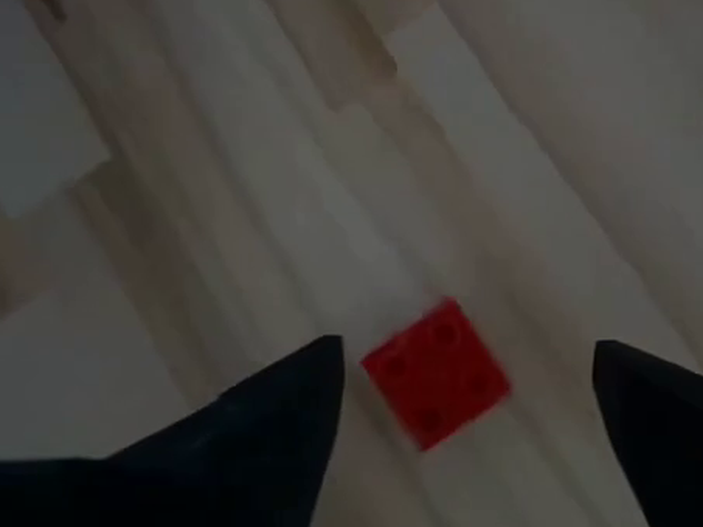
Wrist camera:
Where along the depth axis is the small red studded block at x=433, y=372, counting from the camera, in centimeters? 14.4cm, roughly.
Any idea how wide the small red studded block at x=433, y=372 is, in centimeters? Around 3.2cm across.
